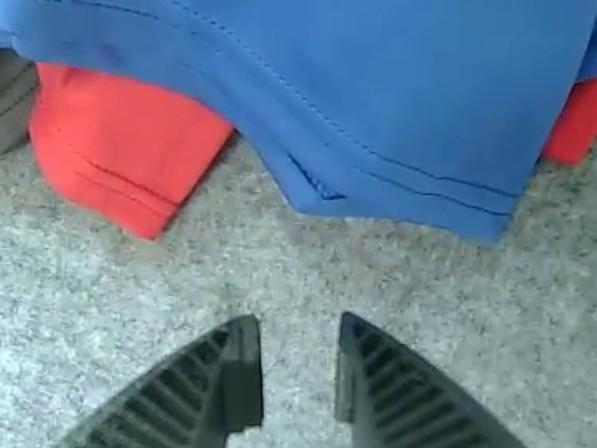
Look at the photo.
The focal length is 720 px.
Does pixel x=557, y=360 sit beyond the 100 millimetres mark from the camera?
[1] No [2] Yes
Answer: [2] Yes
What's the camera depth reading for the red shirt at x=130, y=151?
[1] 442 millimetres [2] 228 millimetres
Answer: [2] 228 millimetres
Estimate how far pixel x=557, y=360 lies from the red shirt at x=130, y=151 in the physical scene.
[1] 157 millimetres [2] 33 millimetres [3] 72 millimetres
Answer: [1] 157 millimetres
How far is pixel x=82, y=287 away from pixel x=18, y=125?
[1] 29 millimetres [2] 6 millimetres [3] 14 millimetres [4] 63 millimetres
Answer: [4] 63 millimetres
